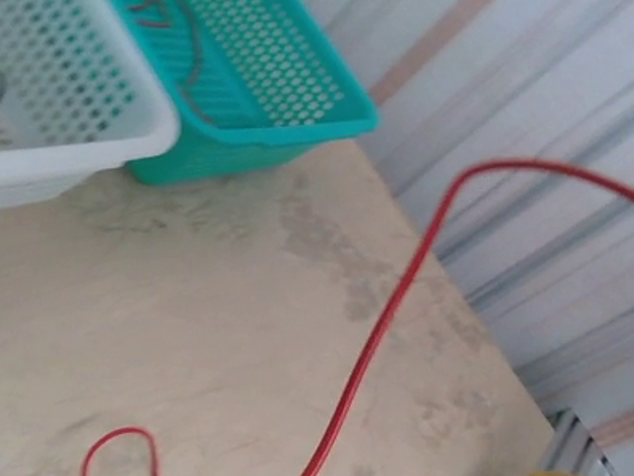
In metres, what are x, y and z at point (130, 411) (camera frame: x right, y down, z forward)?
(-0.117, 0.108, 0.386)

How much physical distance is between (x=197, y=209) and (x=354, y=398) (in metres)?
0.209

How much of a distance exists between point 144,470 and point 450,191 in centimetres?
55.1

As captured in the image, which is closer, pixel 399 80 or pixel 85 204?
pixel 85 204

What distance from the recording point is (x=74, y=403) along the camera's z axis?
1.200 feet

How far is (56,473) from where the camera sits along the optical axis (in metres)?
0.336

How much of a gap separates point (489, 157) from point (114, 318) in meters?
0.528

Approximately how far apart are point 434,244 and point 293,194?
277 mm

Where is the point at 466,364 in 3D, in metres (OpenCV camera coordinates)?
(0.164, 0.139, 0.675)

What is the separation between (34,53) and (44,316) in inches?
7.39

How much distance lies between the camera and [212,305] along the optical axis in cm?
48.1

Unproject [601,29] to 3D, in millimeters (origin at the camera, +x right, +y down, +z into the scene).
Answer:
(311, -227, 689)

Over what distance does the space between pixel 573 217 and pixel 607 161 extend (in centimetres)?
7.4

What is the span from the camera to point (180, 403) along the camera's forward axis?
0.413 m

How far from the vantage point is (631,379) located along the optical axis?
2.397 ft

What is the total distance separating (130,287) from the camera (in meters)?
0.441

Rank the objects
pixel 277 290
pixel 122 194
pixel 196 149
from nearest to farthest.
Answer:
pixel 196 149, pixel 122 194, pixel 277 290

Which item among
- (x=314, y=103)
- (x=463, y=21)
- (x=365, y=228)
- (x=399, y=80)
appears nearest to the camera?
(x=314, y=103)

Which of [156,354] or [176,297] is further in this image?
[176,297]

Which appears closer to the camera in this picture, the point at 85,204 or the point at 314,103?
the point at 85,204

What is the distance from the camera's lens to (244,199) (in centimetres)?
58.3

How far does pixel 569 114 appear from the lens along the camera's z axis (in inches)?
28.44

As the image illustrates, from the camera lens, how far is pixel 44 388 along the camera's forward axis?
359mm
